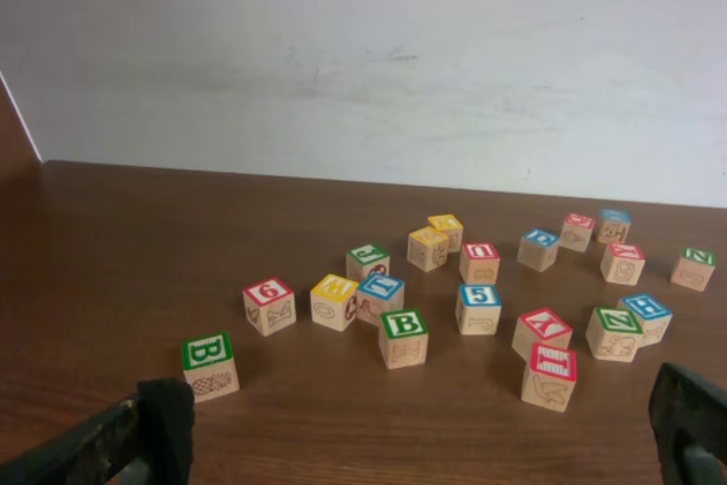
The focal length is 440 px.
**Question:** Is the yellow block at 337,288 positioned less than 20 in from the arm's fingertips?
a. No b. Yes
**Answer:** b.

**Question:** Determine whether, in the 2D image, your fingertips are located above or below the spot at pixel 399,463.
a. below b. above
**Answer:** b.

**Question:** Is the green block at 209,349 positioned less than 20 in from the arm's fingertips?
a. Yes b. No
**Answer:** a.

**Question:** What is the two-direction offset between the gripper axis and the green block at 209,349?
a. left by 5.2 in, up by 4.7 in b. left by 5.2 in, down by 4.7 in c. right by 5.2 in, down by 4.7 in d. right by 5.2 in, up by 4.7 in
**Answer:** b.

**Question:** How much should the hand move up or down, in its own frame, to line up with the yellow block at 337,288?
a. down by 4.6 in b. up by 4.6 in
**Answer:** a.

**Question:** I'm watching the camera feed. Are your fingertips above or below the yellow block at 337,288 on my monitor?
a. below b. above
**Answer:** a.

